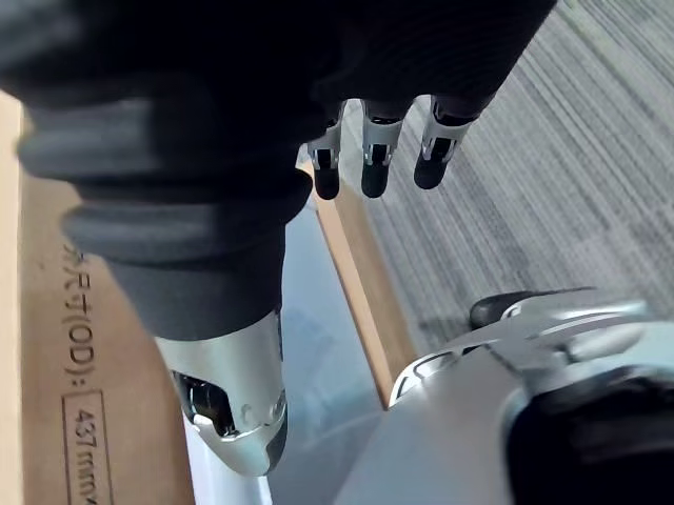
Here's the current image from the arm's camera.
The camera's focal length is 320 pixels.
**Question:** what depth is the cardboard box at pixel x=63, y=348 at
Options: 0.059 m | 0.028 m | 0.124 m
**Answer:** 0.124 m

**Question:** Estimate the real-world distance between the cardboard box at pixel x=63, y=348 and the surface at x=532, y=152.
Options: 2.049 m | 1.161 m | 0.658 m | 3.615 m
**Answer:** 0.658 m

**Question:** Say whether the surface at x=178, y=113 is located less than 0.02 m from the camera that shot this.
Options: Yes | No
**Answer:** No

